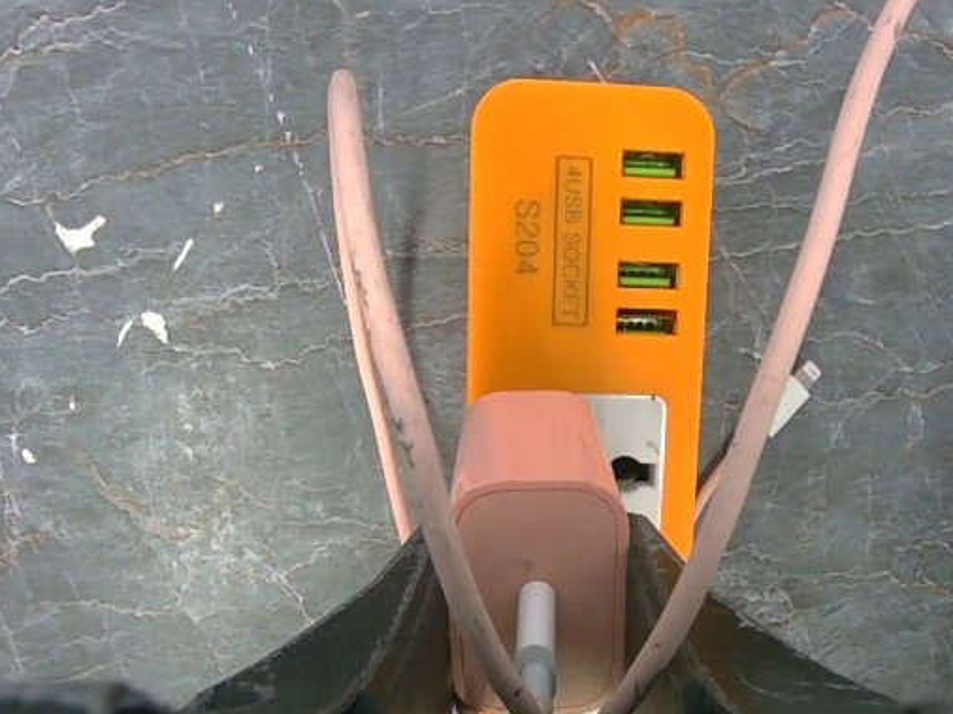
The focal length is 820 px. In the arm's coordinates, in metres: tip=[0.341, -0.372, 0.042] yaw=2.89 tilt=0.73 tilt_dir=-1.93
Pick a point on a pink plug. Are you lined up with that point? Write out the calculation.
Pink plug: pixel (539, 519)
Spot straight below the gripper: (539, 537)
Error right in the picture ~ -0.002 m
Error up in the picture ~ 0.010 m
Picture right, in the arm's axes = (cos(yaw), sin(yaw)) = (cos(2.89), sin(2.89)) = (-0.969, 0.249)
Picture up, in the arm's axes = (-sin(yaw), cos(yaw)) = (-0.249, -0.969)
Move = error right * picture right + error up * picture up = -0.002 * (-0.969, 0.249) + 0.010 * (-0.249, -0.969) = (-0.001, -0.010) m
Target = tip + move = (0.341, -0.372) + (-0.001, -0.010) = (0.340, -0.382) m
Length of the move = sqrt((-0.001)**2 + (-0.010)**2) = 0.010 m
Lined up (within 0.02 m)? 0.010 < 0.02, so yes
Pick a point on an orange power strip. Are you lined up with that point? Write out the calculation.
Orange power strip: pixel (590, 228)
Spot straight below the gripper: (539, 537)
Error right in the picture ~ 0.011 m
Error up in the picture ~ 0.057 m
Picture right, in the arm's axes = (cos(yaw), sin(yaw)) = (cos(2.89), sin(2.89)) = (-0.969, 0.249)
Picture up, in the arm's axes = (-sin(yaw), cos(yaw)) = (-0.249, -0.969)
Move = error right * picture right + error up * picture up = 0.011 * (-0.969, 0.249) + 0.057 * (-0.249, -0.969) = (-0.025, -0.052) m
Target = tip + move = (0.341, -0.372) + (-0.025, -0.052) = (0.316, -0.424) m
Length of the move = sqrt((-0.025)**2 + (-0.052)**2) = 0.058 m
Lined up (within 0.02 m)? 0.058 >= 0.02, so no
